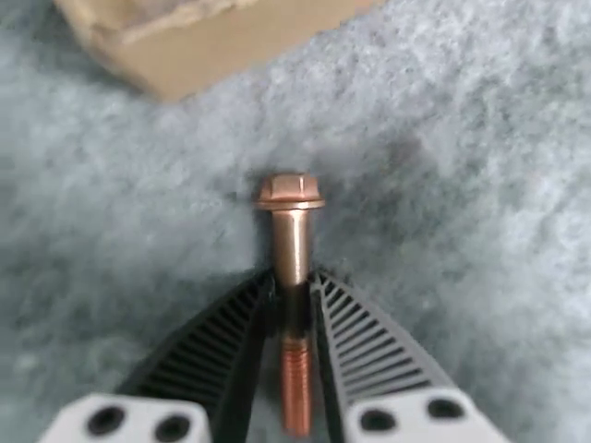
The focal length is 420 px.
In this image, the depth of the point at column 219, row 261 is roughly 13.2 cm.
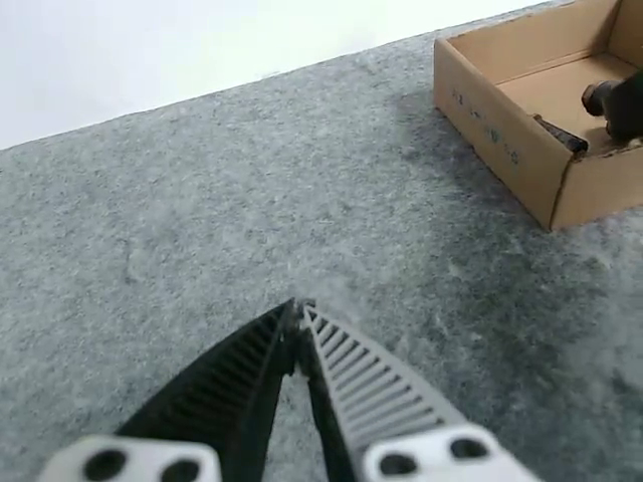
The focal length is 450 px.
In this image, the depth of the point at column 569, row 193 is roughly 23.7 cm.
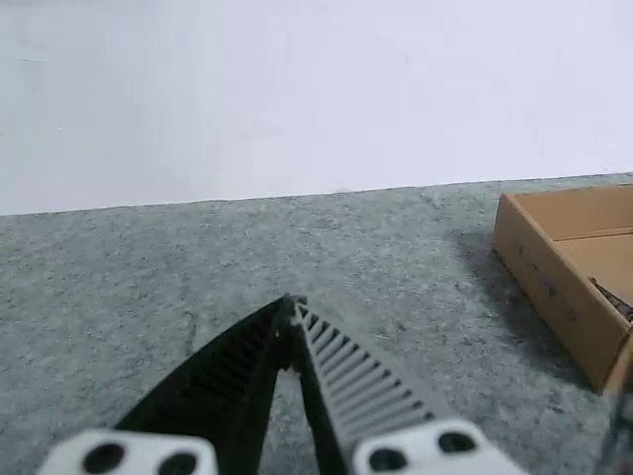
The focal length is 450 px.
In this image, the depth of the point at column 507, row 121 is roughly 48.7 cm.
